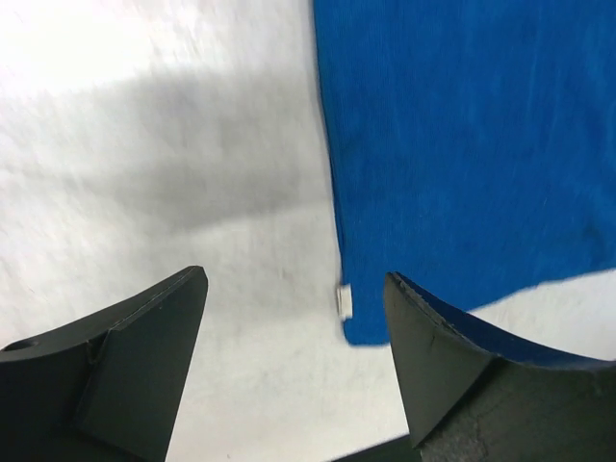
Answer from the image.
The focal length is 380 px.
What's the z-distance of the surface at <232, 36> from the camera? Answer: Approx. 7.1 inches.
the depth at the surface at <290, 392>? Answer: Approx. 10.7 inches.
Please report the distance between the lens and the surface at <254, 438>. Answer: Approx. 10.9 inches.
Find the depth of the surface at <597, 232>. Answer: Approx. 12.4 inches.
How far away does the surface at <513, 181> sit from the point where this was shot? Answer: Approx. 10.5 inches.
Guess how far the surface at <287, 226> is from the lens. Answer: Approx. 8.9 inches.
